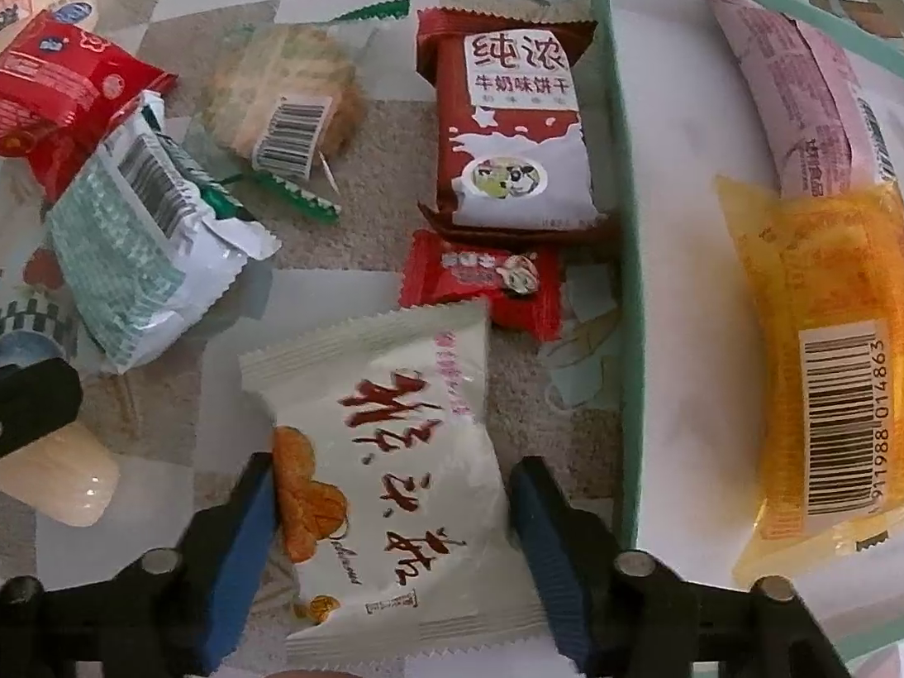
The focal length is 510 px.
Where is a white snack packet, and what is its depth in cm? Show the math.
Location: (384, 465)
Edges: (279, 504), (498, 468)
Apparent span = sqrt((498 - 279)^2 + (504 - 468)^2) = 222 px
True span ≈ 5.0 cm
Distance = focal length * true span / apparent span = 510 * 5.0 / 222 = 11.5 cm
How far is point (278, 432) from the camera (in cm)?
11.2
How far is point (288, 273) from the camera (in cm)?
14.7
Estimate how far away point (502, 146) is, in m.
0.121
